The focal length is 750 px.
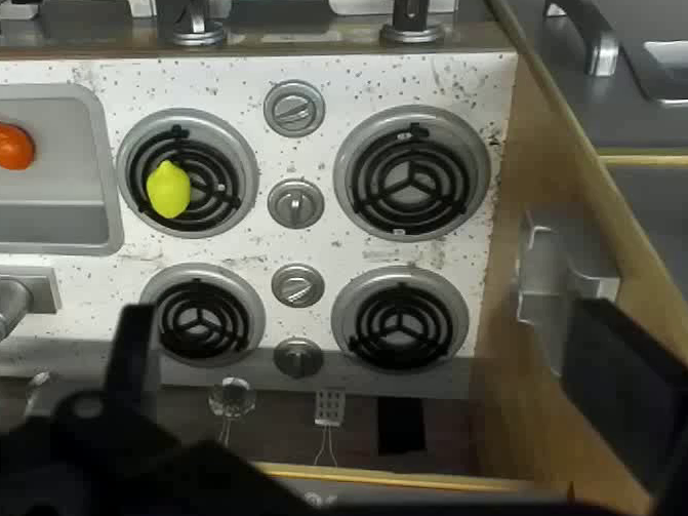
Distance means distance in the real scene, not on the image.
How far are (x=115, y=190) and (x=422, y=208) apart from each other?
0.285 m

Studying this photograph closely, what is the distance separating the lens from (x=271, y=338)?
2.545ft

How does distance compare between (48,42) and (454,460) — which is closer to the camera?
(48,42)

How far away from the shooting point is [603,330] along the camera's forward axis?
14.4 centimetres

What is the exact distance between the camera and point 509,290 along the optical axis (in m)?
0.636

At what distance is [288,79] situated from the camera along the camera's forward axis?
0.627m

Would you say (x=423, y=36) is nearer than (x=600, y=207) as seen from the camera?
No

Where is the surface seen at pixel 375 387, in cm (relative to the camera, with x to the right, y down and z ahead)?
(3.1, 13.5, 80.1)

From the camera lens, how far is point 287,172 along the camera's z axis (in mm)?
674

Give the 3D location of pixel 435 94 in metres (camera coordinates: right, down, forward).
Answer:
(0.073, -0.134, 0.629)

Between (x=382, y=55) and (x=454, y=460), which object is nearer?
(x=382, y=55)

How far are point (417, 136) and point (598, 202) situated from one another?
232 millimetres

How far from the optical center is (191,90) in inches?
24.95

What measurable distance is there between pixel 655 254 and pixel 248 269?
0.432 metres

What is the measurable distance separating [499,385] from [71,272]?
425 mm

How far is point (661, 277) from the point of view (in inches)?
14.12

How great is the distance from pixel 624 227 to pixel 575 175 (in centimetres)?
8.7

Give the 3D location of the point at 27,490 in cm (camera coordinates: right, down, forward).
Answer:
(-4.3, 3.2, 9.7)

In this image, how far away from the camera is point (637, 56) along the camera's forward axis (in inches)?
22.44

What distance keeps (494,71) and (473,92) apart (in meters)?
0.023

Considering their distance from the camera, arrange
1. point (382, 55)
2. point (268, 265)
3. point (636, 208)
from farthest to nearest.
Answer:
point (268, 265), point (382, 55), point (636, 208)

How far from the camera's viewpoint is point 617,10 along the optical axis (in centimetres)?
66.5

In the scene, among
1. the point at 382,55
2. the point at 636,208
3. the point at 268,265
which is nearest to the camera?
the point at 636,208
